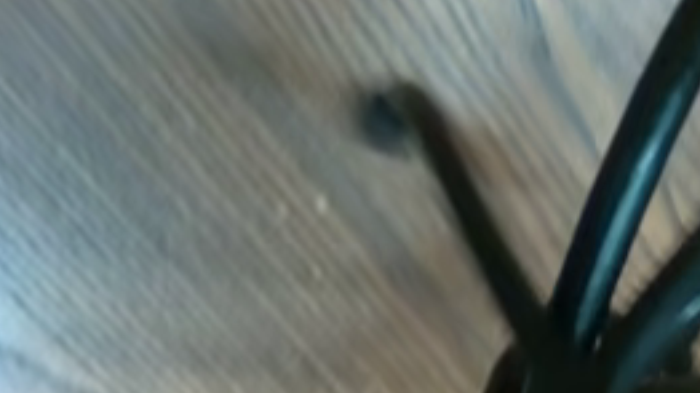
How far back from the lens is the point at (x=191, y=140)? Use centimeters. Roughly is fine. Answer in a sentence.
From the viewpoint of this photo, the point at (x=191, y=140) is 23 cm away.
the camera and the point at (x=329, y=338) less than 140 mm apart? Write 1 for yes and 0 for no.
0
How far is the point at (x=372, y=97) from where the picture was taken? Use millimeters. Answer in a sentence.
The camera sees the point at (x=372, y=97) at a depth of 233 mm.
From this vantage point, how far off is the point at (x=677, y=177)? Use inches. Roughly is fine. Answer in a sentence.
The distance from the camera to the point at (x=677, y=177) is 10 in.
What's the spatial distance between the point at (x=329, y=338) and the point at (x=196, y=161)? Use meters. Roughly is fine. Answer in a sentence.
Measured point to point, the point at (x=329, y=338) and the point at (x=196, y=161) are 0.06 m apart.
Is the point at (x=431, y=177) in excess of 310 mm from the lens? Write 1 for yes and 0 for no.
0
